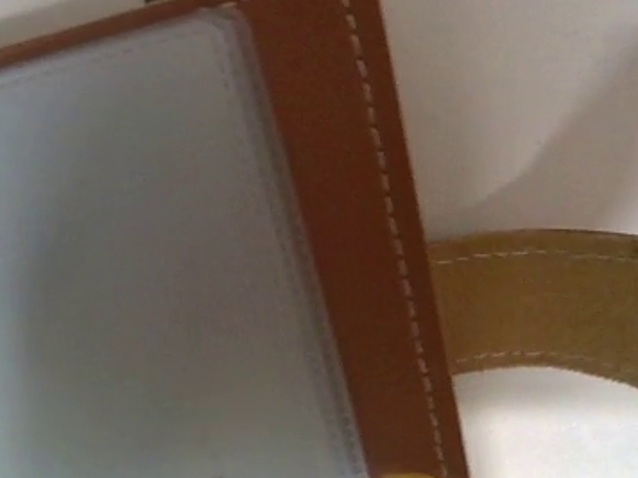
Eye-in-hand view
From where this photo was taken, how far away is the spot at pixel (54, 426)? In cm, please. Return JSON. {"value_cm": 9.5}
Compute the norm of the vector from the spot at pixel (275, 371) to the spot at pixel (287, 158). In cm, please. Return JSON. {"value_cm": 2.9}
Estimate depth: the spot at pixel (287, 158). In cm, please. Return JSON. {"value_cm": 8.9}
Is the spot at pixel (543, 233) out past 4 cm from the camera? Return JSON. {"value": true}
